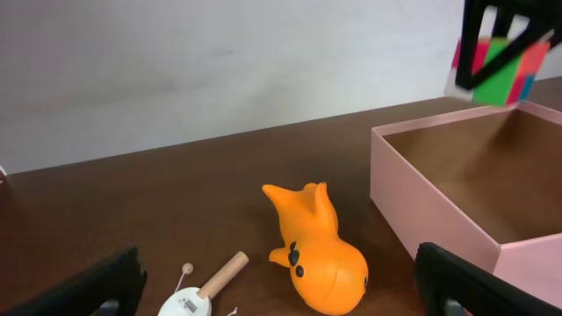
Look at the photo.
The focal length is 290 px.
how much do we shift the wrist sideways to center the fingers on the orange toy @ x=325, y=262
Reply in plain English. The left/right displacement of the orange toy @ x=325, y=262 relative to the tool tip is 1.3 inches to the right.
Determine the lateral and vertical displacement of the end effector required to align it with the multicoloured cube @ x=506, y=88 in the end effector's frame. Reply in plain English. The alignment correction needed for the multicoloured cube @ x=506, y=88 in the tool frame is 7.0 inches to the right and 1.0 inches up.
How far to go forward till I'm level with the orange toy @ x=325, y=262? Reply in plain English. The remaining forward travel before the fingers are even with the orange toy @ x=325, y=262 is 3.7 inches.
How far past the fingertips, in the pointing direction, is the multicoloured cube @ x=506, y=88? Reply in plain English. For the fingertips to be even with the multicoloured cube @ x=506, y=88, the arm must advance 6.1 inches.
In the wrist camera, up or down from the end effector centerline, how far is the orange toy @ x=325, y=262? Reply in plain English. In the wrist view, the vertical jog that puts the tool tip in line with the orange toy @ x=325, y=262 is 3.9 inches down.
